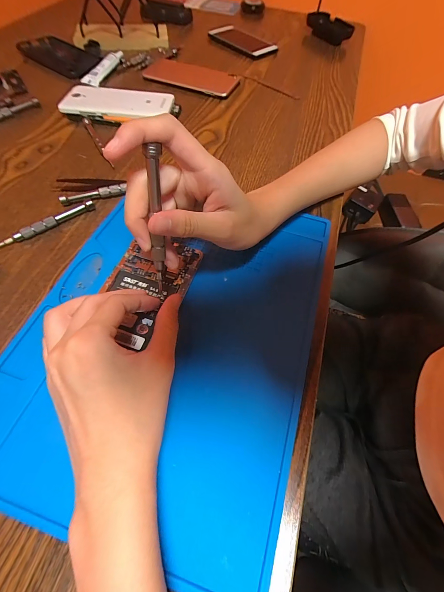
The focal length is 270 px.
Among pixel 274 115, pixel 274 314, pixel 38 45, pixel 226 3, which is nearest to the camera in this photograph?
pixel 274 314

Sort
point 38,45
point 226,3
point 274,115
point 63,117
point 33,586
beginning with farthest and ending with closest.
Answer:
1. point 226,3
2. point 38,45
3. point 274,115
4. point 63,117
5. point 33,586

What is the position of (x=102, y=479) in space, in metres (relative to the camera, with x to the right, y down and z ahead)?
(-0.061, 0.094, 0.139)

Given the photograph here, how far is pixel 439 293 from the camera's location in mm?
514

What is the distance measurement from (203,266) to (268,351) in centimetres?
10.0

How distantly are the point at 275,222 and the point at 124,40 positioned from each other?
0.541m

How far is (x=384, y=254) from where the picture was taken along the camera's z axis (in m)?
0.537

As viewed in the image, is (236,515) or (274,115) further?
(274,115)

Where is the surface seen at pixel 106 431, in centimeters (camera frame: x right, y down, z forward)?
(-6.2, 7.2, 14.6)

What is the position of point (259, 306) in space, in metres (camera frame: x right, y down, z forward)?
(0.034, 0.009, 0.247)

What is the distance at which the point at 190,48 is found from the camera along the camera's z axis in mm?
541

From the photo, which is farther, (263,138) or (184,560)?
(263,138)

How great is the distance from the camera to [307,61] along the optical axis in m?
0.569

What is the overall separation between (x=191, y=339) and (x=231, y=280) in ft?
0.233

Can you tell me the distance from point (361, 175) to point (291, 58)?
0.426 metres

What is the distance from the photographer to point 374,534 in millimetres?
317

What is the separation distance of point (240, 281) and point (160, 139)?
13.8cm

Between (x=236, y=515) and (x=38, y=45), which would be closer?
(x=236, y=515)

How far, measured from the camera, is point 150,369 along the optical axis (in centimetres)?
16.7

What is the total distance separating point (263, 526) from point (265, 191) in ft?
0.832

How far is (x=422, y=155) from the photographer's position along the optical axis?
29.7 cm

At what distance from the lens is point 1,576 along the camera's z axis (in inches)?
6.00

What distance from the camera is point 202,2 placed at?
64.7cm
